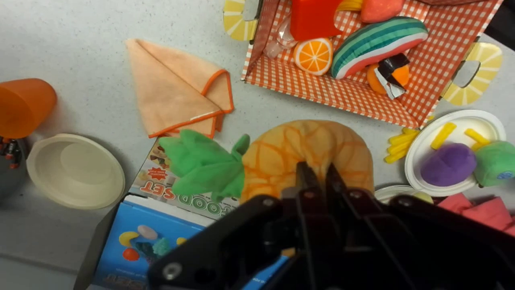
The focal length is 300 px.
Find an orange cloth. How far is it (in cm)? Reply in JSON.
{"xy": [173, 88], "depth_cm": 44.2}
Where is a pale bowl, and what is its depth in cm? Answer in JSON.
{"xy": [76, 171], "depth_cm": 53.1}
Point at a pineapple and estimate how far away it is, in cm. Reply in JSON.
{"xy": [273, 157], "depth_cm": 17.2}
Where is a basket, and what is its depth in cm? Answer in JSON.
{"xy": [330, 102], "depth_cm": 38.6}
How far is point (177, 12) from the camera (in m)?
0.415
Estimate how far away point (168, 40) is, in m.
0.432
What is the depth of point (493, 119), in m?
0.503
